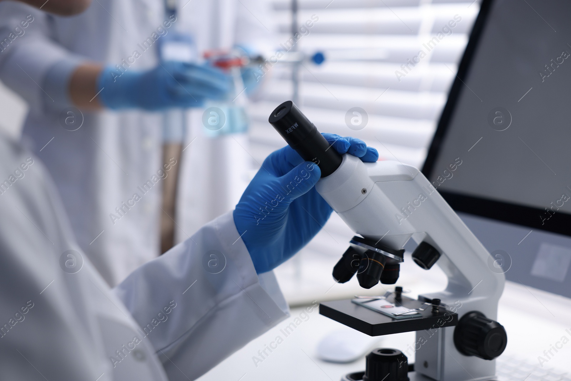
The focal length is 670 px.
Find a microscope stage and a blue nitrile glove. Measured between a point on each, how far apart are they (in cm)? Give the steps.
Microscope stage: pixel (384, 321), depth ≈ 55.3 cm
Blue nitrile glove: pixel (286, 203), depth ≈ 62.3 cm
Difference in the image plane ≈ 12.6 cm
Depth difference = 62.3 − 55.3 = 7.0 cm
Distance = √(difference in the image plane² + depth difference²) = √(12.6² + 7.0²) = 14.4 cm
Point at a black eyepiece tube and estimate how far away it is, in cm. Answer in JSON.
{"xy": [304, 138], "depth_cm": 53.9}
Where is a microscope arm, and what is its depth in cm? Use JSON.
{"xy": [413, 217], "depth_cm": 57.6}
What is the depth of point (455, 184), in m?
0.719
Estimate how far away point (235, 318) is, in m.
0.654
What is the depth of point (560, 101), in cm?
62.8
